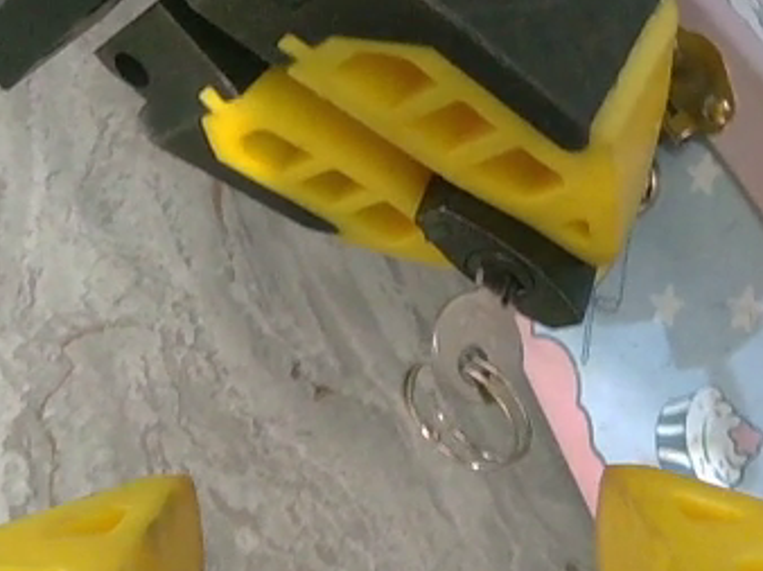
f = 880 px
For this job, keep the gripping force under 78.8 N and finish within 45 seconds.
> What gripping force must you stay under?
78.8 N
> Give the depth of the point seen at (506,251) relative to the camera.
Roughly 131 millimetres from the viewpoint.
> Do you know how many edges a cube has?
A cube has 12 edges.
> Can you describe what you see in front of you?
A key with metal rings is inserted in a dark lock-like part beside yellow gripper fingers, above a grey marbled surface and a pastel surface printed with stars and a cupcake.
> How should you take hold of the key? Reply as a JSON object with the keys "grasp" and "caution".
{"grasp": "pinch the flat head of the key from both sides", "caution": "pull straight out without bending it, and keep the rings from snagging"}
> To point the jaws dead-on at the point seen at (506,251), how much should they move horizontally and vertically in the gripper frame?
16 millimetres right and 7 millimetres up to line up with the point seen at (506,251).
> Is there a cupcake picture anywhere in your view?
Yes, there is.
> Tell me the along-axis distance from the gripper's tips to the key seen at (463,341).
The key seen at (463,341): 112 millimetres.
